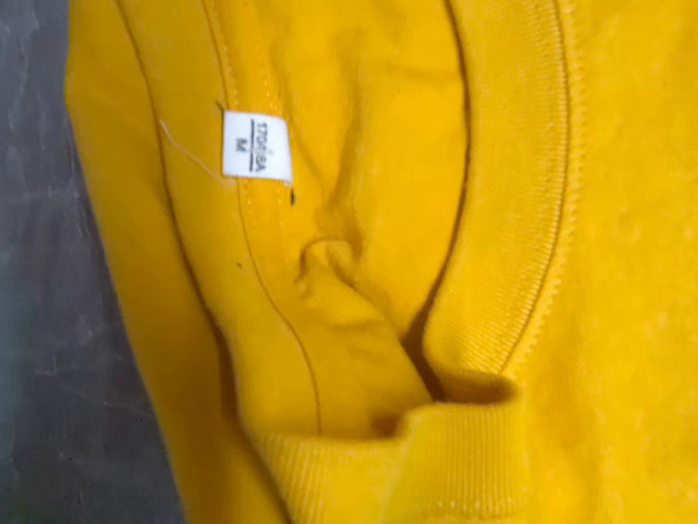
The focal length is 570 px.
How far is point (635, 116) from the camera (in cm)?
11.7
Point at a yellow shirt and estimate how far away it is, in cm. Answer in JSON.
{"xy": [657, 357], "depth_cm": 11.6}
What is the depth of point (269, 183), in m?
0.13
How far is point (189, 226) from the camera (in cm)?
12.0
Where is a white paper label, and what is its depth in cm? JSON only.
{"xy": [257, 157], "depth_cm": 12.6}
